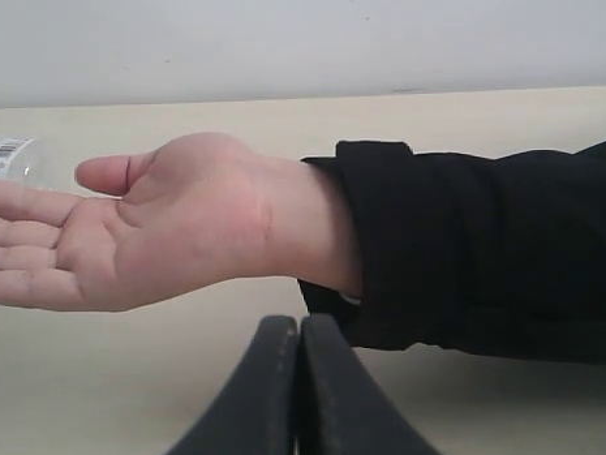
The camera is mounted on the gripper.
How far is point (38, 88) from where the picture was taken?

Around 0.664 m.

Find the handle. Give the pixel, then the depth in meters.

Not in view.

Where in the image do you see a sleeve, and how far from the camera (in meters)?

(506, 249), 0.250 m

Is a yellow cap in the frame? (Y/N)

N.

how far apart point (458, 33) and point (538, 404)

Around 0.409 m.

